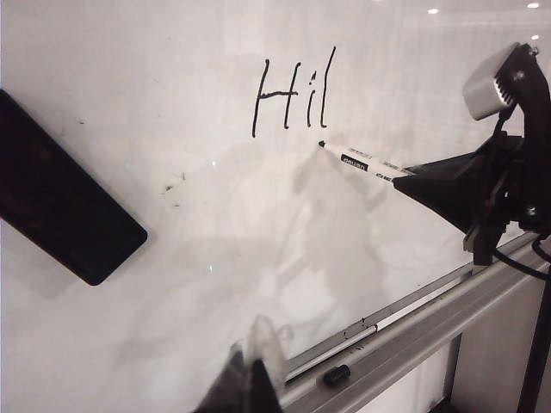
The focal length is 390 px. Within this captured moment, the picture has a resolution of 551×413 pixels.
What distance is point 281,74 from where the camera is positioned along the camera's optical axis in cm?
33.2

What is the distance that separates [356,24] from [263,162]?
0.163 m

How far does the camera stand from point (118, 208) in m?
0.252

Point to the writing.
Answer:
(293, 90)

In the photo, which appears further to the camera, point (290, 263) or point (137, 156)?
point (290, 263)

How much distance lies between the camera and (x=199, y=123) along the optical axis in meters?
0.295

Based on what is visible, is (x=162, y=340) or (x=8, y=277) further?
(x=162, y=340)

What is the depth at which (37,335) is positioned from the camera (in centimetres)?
26.1

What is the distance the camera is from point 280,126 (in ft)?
1.135

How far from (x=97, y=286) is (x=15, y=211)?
8.3cm

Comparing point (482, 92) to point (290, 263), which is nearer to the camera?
point (482, 92)

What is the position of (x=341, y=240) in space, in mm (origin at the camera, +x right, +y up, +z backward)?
(67, -38, -448)

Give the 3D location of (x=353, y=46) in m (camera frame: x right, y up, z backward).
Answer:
(0.068, 0.156, -0.378)

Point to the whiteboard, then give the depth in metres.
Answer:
(173, 216), 0.302 metres

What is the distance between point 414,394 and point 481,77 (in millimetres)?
721

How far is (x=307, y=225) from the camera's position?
0.404 meters

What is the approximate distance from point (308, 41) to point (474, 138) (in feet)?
1.199

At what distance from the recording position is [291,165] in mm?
367

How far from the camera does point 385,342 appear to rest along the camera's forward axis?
54.4cm
